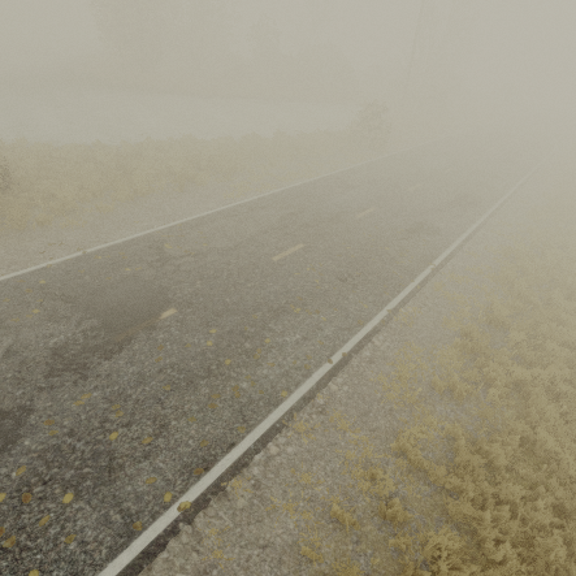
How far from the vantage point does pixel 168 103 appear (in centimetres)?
2913

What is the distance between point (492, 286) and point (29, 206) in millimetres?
14933

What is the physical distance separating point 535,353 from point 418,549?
21.6 feet

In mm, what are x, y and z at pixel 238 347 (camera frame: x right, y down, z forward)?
(-1026, 1321, 9168)

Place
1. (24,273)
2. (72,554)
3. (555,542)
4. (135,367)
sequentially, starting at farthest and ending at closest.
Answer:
(24,273), (135,367), (555,542), (72,554)

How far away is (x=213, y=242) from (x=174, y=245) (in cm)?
111

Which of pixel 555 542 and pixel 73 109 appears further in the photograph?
pixel 73 109

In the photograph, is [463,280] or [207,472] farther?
[463,280]

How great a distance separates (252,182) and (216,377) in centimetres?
1181

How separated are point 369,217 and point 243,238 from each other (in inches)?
215

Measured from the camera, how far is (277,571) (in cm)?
566

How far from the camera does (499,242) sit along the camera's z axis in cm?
1663

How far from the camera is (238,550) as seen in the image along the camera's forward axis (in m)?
5.87

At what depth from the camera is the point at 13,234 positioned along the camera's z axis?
12533mm

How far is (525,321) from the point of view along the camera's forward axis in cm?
1088

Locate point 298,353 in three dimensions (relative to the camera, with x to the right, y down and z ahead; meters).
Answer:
(0.27, 1.47, 9.29)

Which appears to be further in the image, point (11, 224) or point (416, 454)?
point (11, 224)

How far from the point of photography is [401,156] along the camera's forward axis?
24.9 metres

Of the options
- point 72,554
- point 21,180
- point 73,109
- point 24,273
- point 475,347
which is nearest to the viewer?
point 72,554

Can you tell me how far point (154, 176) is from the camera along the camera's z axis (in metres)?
17.9
